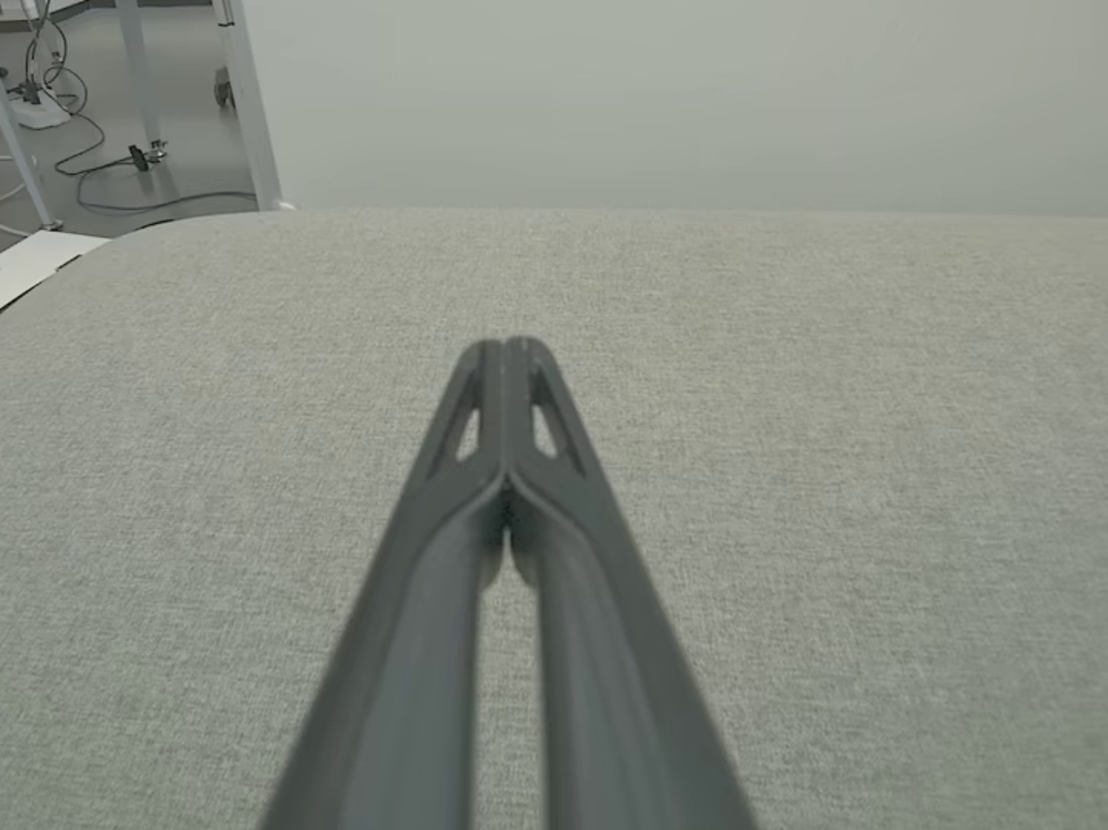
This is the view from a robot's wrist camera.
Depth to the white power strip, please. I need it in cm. ~186.7 cm.
